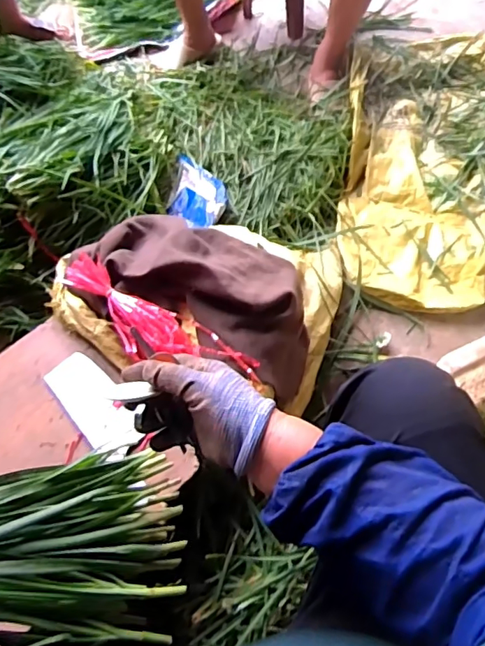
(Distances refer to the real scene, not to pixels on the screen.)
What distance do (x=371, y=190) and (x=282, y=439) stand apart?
0.922 m

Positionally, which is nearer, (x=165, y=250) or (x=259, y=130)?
(x=165, y=250)

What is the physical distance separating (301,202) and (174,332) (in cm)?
56.9

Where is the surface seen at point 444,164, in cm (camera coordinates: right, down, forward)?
(50.1, -39.4, 122.7)

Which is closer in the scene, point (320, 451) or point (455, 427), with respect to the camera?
point (320, 451)

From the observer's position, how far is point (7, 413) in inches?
29.57

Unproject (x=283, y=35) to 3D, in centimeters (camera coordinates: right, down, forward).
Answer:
(12.9, -89.6, 155.5)

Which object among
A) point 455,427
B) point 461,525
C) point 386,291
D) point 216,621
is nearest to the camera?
point 461,525

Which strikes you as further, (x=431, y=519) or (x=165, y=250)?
(x=165, y=250)

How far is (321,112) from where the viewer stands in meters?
1.280

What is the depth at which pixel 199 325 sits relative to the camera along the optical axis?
2.511ft

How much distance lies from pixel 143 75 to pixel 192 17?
20.5cm

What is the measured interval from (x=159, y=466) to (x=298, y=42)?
1454 millimetres

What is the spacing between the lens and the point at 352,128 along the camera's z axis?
1.196m

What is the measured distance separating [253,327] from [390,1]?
1411 millimetres

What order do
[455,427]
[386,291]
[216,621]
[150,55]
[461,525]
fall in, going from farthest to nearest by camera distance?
1. [150,55]
2. [386,291]
3. [216,621]
4. [455,427]
5. [461,525]

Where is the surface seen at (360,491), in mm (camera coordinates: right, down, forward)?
(92, 129, 390)

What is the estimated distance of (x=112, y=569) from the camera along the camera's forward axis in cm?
46.7

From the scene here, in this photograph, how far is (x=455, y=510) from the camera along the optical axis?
37.7 cm

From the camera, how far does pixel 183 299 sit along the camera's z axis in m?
0.777

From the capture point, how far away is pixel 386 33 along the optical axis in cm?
151.1

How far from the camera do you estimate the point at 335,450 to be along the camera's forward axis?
0.401 metres

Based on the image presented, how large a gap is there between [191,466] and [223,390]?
294mm
